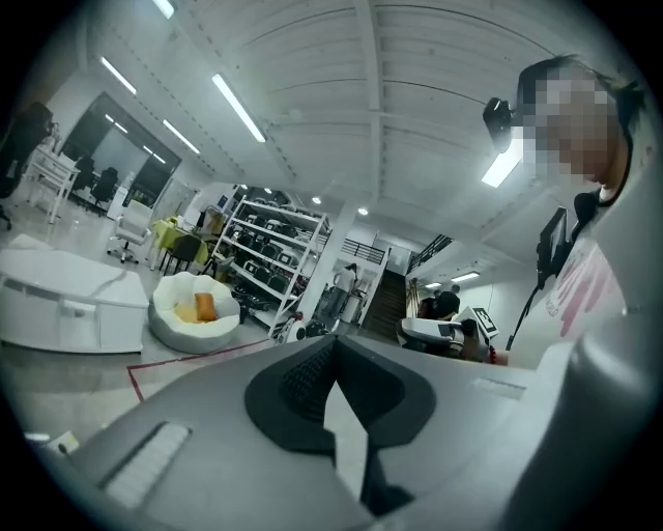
<question>Compare the depth of the seat at pixel (193, 315) and point (309, 320); which is closer to the camera?</question>
<answer>The seat at pixel (193, 315)</answer>
<question>Which is farther out, point (312, 244) or point (400, 217)?</question>
<answer>Point (400, 217)</answer>
<question>Tell me the distance from the camera to point (204, 248). Use metres.</question>
<answer>Roughly 2.41m</answer>
<question>Is point (324, 164) nearer the camera than point (323, 190), or is it the reverse?</question>
<answer>Point (324, 164)</answer>
